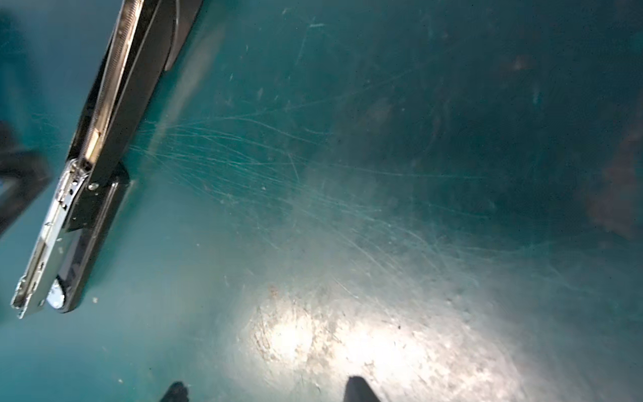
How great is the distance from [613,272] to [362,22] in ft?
0.386

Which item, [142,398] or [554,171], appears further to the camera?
[142,398]

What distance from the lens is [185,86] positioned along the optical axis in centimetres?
17.7

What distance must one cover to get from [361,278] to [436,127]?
66 mm

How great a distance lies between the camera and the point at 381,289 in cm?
15.5

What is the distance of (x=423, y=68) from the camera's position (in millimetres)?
136

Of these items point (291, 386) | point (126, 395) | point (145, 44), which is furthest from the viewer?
point (126, 395)

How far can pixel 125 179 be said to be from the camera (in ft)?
0.664

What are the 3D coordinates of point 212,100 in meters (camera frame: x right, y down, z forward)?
(-0.058, -0.050, 0.173)

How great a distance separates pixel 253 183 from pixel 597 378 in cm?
14.7

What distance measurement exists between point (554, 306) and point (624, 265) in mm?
22

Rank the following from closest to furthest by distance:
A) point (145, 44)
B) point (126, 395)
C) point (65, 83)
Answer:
point (145, 44) < point (65, 83) < point (126, 395)

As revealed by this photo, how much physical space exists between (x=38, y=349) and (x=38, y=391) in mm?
52

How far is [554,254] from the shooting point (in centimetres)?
13.2

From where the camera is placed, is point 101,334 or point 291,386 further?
point 101,334

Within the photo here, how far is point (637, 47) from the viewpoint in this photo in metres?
0.117

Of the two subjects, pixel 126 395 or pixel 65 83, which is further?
pixel 126 395

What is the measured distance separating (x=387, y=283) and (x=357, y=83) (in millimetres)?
80

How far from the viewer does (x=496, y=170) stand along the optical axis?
0.134m

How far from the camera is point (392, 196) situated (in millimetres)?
148

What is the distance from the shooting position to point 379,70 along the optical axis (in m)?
0.142

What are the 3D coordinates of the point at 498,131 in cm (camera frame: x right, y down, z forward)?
(6.0, -2.3, 13.2)

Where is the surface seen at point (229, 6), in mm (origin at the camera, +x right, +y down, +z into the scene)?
(-46, -89, 162)
